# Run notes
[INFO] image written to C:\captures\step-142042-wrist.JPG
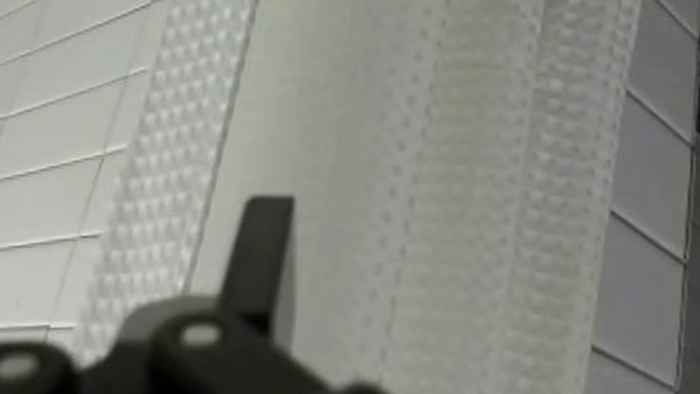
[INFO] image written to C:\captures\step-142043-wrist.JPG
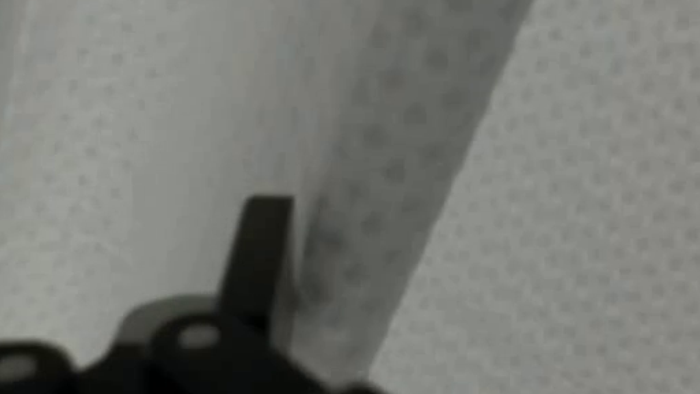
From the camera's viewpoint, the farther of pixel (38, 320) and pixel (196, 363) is pixel (38, 320).
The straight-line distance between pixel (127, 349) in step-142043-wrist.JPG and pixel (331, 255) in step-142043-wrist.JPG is 4 cm.
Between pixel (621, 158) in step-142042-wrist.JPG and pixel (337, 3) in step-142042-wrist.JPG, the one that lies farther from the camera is pixel (621, 158) in step-142042-wrist.JPG.
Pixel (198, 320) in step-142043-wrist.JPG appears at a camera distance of 12 cm.
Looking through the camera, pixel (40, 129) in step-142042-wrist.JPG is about 93 cm away.
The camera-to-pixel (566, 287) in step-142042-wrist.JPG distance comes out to 51 cm.
